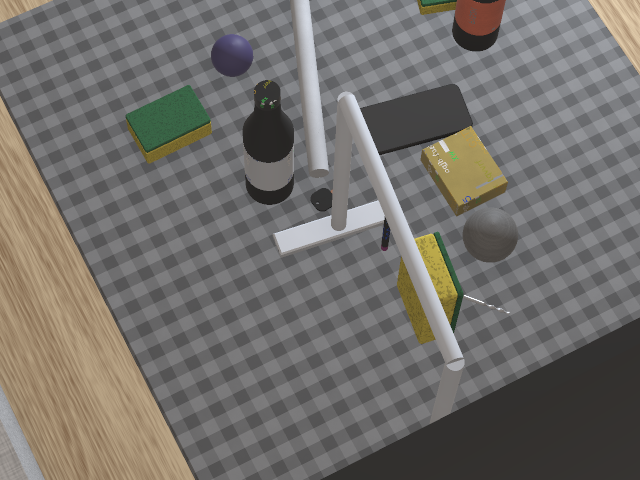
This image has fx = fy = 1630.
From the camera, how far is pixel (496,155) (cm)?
204 cm

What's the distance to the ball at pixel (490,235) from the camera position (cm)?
193 cm

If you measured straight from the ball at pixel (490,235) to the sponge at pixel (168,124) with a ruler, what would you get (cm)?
42 cm

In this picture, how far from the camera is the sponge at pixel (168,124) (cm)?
201 cm

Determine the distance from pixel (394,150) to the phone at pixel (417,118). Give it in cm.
5 cm

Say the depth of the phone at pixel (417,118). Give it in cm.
205 cm

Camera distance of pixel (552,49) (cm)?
211 cm

